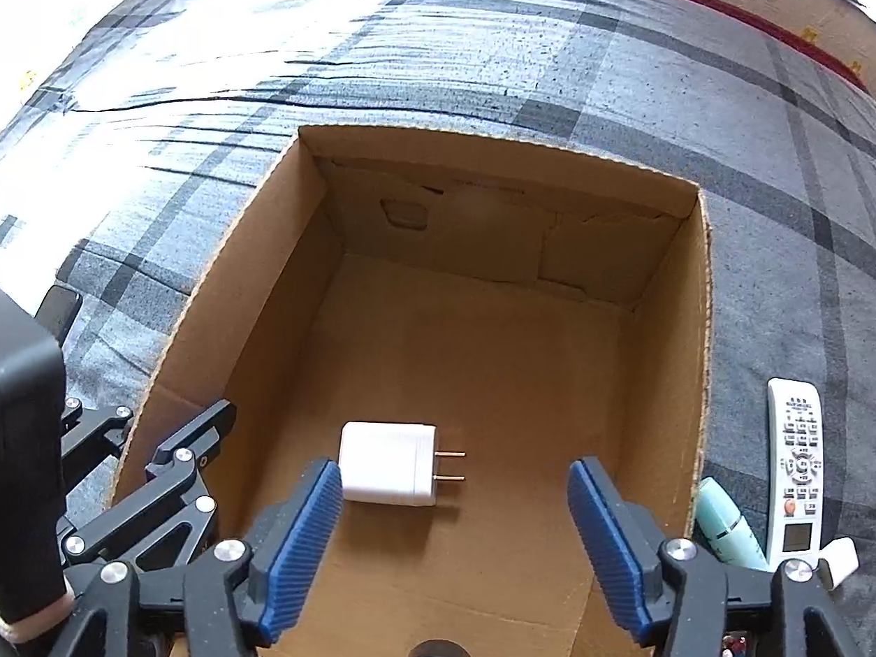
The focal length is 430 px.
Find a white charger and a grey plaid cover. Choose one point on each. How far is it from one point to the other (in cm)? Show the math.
White charger: pixel (389, 472), depth ~ 21.1 cm
Grey plaid cover: pixel (605, 49), depth ~ 43.0 cm
Difference across the image ~ 50.2 cm
Depth difference = 43.0 - 21.1 = 21.9 cm
Straight-line distance = sqrt(difference across the image**2 + depth difference**2) = sqrt(50.2**2 + 21.9**2) = 54.8 cm
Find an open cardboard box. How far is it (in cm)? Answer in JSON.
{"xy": [703, 356], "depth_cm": 14.0}
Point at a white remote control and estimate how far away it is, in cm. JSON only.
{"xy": [798, 462], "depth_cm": 21.2}
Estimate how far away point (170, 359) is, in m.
0.156
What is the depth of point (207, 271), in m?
0.170
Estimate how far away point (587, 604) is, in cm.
19.8
